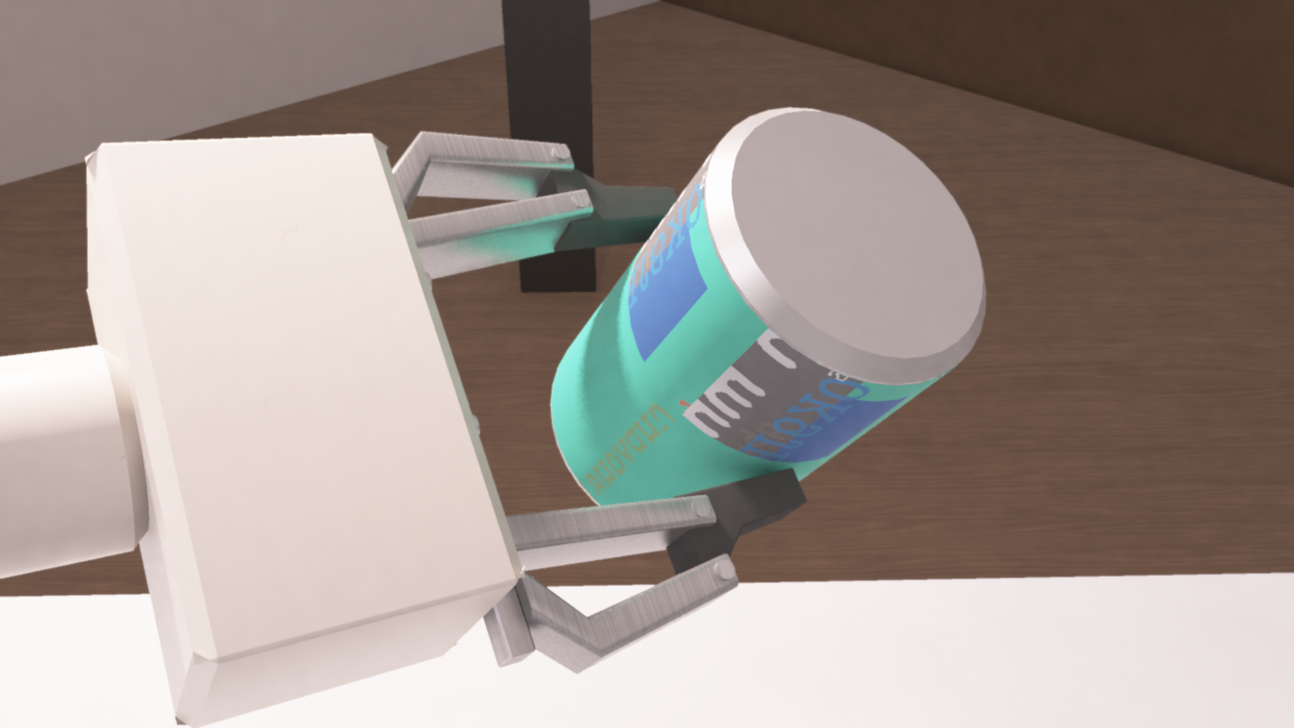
Input: Give me the range from the camera to the can at x=770, y=313. Answer in cm. Leave out the unit.
Output: 22.8
Input: Given the point at x=814, y=150 and the point at x=1136, y=263, return the one closer to the camera.
Output: point at x=814, y=150
Input: What depth does the camera see the point at x=769, y=97 at in cm? Leave out the unit.
Output: 291.1
Input: please estimate depth for the point at x=894, y=278
Answer in cm. Leave out the unit.
Output: 24.4
Input: At what distance from the camera does the point at x=217, y=287 appear in cm? Leave out the unit.
Output: 20.7
